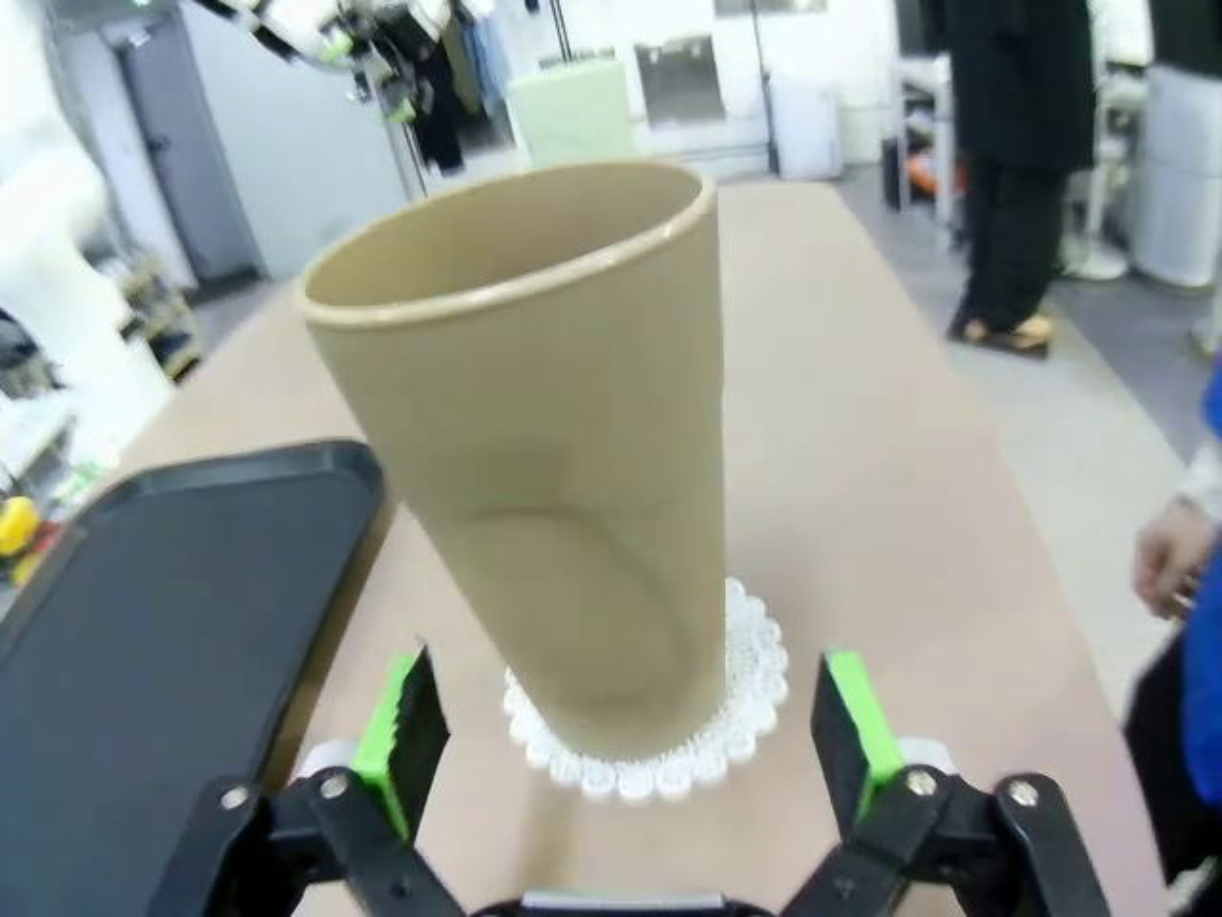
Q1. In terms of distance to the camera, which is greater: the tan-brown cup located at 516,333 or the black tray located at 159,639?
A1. The black tray is the more distant one.

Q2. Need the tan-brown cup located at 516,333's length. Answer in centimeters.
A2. 13.2 centimeters or so.

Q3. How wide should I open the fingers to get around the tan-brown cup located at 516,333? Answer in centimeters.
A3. Looks like 6.8 centimeters.

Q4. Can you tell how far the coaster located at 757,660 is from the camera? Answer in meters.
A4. 0.221 meters or so.

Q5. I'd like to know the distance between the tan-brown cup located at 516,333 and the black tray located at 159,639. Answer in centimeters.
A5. roughly 28.7 centimeters

